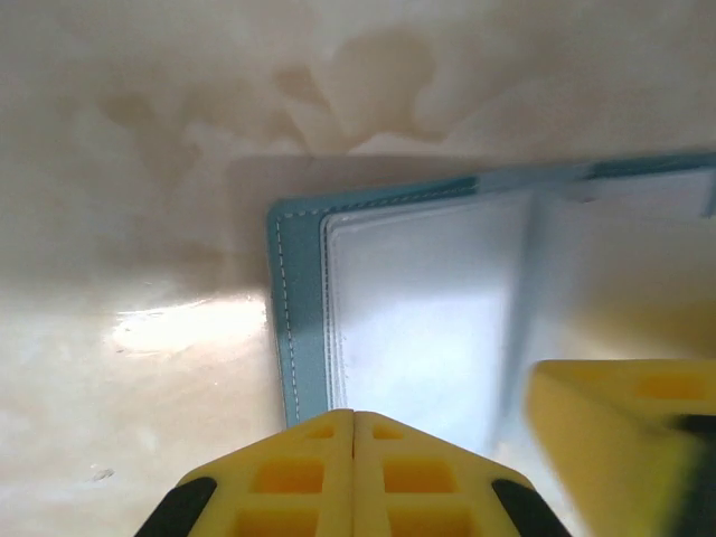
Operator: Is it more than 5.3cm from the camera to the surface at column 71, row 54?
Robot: Yep.
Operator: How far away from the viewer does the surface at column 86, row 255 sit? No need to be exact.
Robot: ~10cm.
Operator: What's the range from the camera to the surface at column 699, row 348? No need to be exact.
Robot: ~11cm.
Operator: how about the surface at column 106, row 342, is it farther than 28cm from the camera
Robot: Nope.
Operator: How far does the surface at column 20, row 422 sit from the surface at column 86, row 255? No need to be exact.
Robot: ~5cm.
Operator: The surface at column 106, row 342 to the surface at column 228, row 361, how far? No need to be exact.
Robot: ~3cm.
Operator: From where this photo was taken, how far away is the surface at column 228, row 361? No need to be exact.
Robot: ~12cm.
